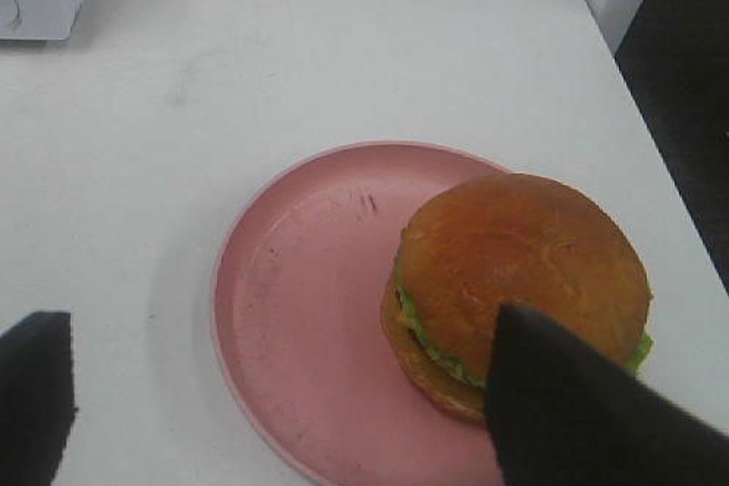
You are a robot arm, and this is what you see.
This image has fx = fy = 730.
Moving straight along its axis, the tool tip reaches the level of the pink plate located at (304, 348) after 8.7in.
The camera is separated from the glossy golden-brown burger by 11.8in.
With respect to the gripper tips, the lateral displacement of the pink plate is 0.6in right.
The lateral offset of the glossy golden-brown burger from the gripper fingertips is 3.9in right.
